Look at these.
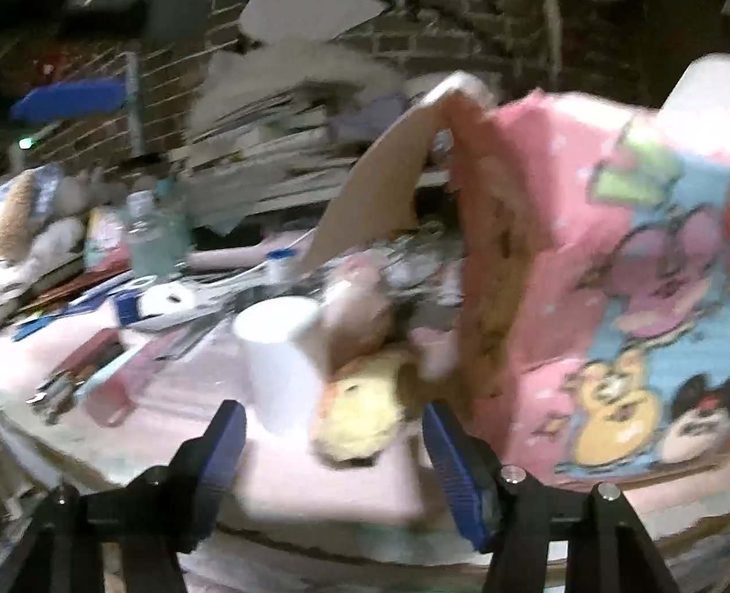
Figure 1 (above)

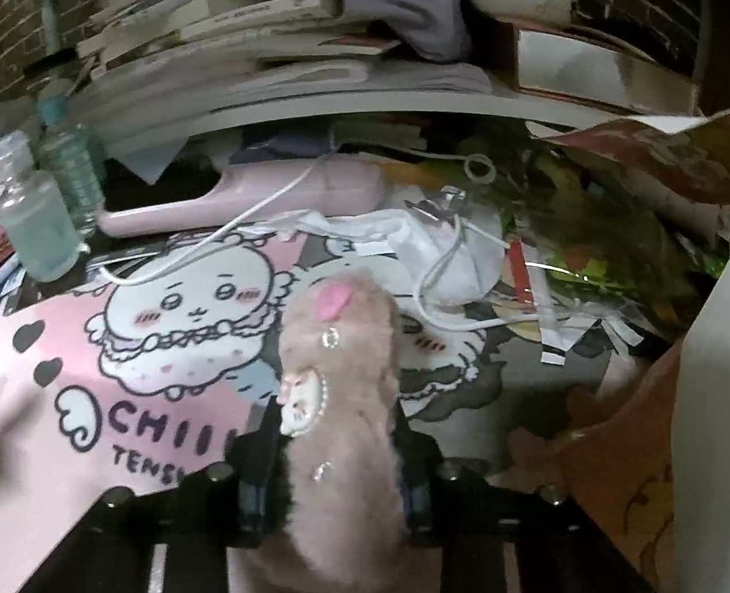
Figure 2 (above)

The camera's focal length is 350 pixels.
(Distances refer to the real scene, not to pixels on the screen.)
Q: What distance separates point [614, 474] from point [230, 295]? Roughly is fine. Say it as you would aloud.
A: seven inches
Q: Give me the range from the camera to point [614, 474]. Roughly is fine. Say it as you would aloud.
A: three inches
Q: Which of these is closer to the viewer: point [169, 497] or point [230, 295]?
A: point [169, 497]
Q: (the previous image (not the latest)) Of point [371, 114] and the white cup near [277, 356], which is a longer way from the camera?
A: point [371, 114]
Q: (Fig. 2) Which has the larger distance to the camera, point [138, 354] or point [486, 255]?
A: point [486, 255]
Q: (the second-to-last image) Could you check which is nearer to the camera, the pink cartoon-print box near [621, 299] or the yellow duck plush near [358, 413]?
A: the pink cartoon-print box
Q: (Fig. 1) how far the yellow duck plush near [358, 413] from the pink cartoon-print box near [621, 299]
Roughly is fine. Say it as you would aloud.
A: four inches
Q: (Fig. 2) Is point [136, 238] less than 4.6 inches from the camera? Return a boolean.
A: false
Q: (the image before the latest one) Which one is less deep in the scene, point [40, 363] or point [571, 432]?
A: point [571, 432]
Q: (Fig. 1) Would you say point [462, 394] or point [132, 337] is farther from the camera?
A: point [132, 337]
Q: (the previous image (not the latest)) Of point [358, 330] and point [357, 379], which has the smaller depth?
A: point [357, 379]
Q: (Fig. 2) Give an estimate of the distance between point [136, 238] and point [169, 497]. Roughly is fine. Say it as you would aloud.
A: eight inches
